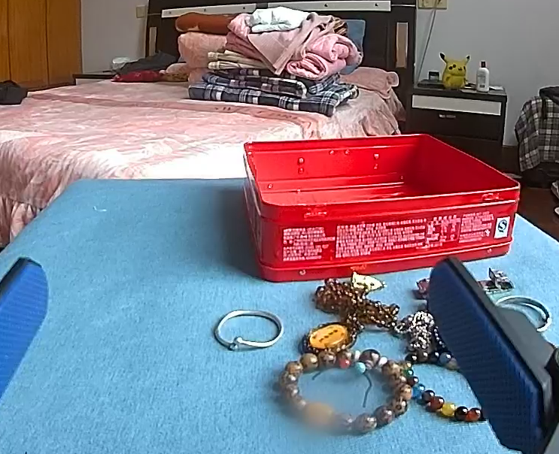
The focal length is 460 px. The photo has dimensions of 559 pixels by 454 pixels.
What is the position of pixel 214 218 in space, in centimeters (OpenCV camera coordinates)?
(-7.2, -0.9, 51.4)

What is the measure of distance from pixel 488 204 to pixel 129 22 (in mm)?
3500

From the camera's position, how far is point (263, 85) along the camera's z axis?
1.616m

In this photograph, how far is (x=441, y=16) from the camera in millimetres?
2279

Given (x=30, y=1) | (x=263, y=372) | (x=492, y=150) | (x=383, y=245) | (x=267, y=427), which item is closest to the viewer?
(x=267, y=427)

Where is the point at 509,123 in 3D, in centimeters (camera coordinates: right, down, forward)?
(129.5, -51.8, 231.9)

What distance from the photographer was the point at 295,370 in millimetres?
271

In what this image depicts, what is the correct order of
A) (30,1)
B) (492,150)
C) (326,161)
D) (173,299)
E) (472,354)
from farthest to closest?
(30,1) > (492,150) > (326,161) > (173,299) > (472,354)

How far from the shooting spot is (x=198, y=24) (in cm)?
201.6

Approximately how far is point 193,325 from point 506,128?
2.479 meters

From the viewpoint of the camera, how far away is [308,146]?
573mm

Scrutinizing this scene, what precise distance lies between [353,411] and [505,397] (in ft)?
0.608

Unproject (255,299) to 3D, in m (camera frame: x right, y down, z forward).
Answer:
(-0.018, 0.057, 0.362)

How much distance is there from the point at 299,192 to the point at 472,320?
1.645 ft

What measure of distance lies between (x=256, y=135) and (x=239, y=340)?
3.103 feet

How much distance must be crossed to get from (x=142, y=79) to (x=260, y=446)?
2.610m

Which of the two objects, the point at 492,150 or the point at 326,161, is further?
the point at 492,150

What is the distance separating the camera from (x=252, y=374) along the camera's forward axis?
27.9 cm

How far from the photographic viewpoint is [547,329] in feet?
0.984

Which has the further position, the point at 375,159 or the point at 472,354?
the point at 375,159

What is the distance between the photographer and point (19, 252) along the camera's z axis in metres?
0.406

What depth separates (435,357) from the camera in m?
0.282

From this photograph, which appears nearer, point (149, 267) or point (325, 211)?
point (325, 211)
